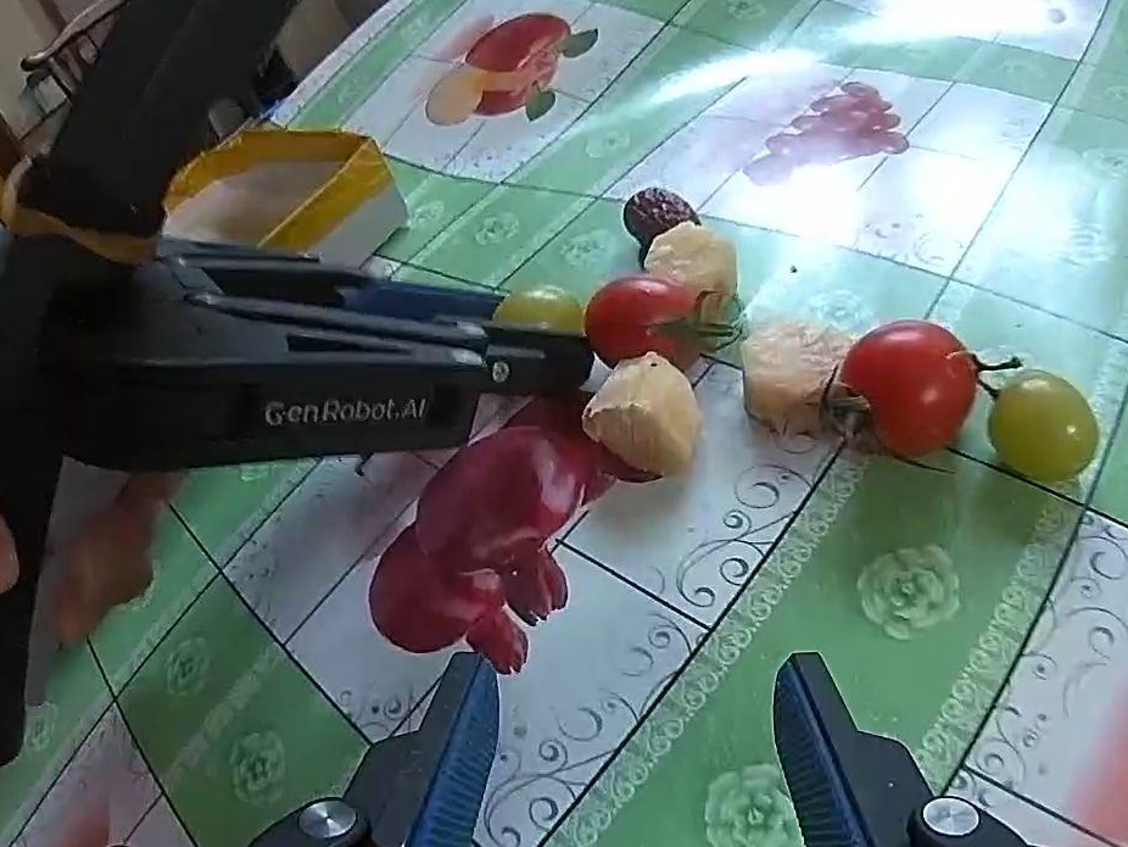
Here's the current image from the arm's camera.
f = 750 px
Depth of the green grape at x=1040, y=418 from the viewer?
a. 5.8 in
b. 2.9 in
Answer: a.
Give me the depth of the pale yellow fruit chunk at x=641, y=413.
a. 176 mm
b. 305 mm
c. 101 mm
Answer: a.
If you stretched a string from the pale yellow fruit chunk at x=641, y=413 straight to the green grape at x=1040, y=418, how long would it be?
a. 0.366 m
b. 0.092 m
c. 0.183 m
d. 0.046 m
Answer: b.
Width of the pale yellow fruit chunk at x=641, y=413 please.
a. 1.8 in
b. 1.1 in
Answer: b.
